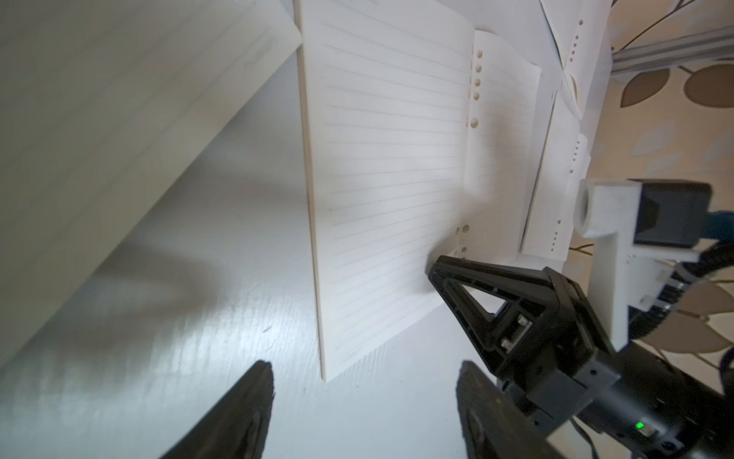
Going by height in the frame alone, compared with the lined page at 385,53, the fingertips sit lower.
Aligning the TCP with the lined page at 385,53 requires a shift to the right.
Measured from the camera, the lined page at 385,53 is 14.5cm away.
